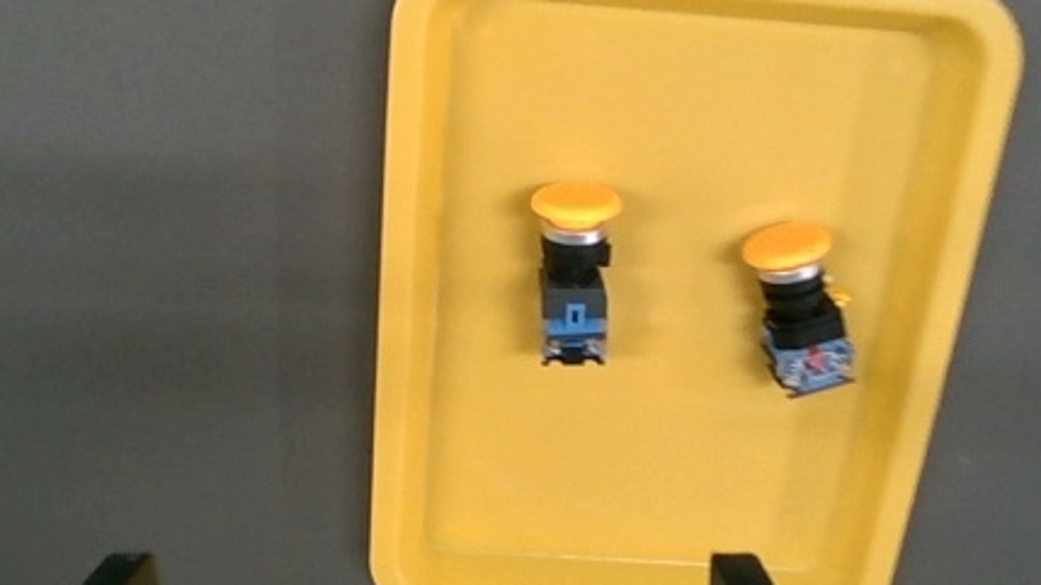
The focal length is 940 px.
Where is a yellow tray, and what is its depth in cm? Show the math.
Pixel: (743, 95)
Opposite edges: (381, 274), (956, 318)
Span in the image = √((956 - 381)² + (318 - 274)²) = 577 px
Physical span ≈ 26.7 cm
Distance = focal length · physical span / span in the image = 940 · 26.7 / 577 = 43.5 cm
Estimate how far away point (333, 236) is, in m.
0.45
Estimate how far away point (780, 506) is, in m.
0.50
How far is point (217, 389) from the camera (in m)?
0.48
